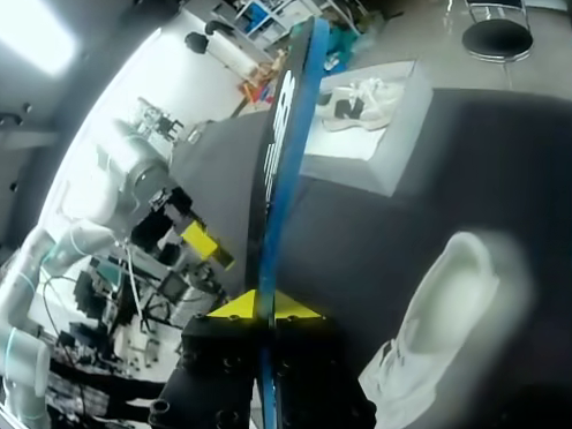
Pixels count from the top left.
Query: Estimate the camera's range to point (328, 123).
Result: Maybe 64.5cm.
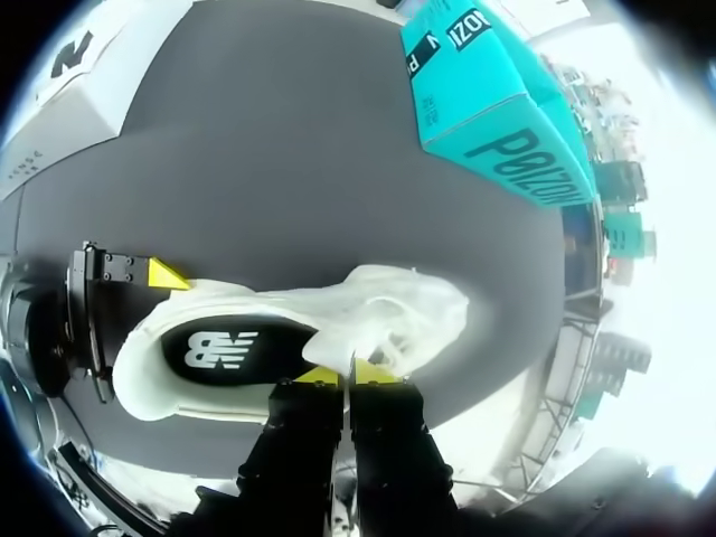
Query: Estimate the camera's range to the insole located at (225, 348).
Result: Maybe 15.3cm.
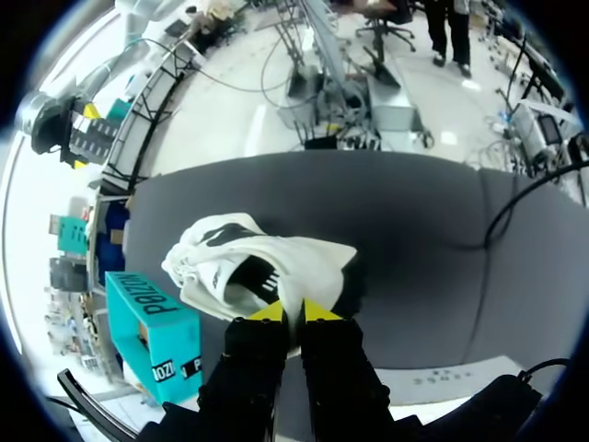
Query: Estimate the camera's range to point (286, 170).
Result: Maybe 38.4cm.
